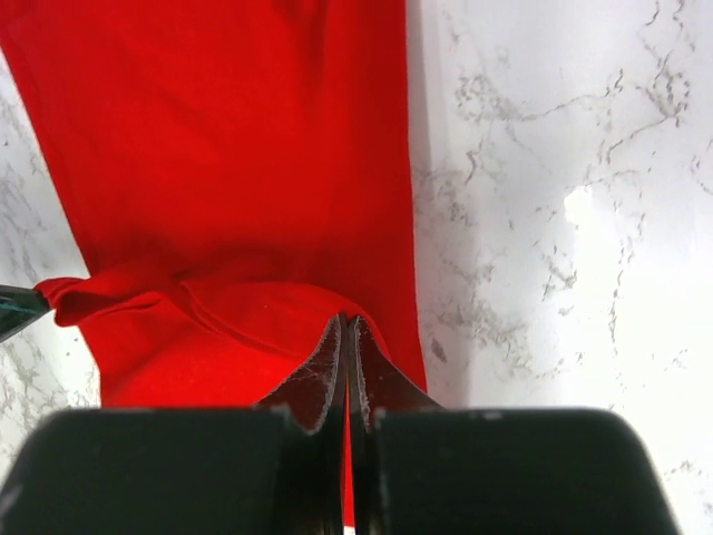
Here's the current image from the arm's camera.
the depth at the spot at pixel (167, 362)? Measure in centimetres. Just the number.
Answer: 27.7
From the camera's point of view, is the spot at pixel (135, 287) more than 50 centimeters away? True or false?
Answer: false
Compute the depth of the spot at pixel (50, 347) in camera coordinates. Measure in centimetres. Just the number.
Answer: 36.3
